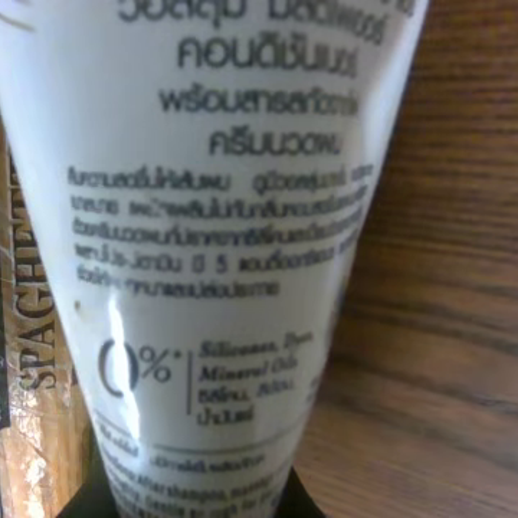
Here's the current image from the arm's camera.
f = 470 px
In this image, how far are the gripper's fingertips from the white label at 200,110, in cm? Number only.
7.2
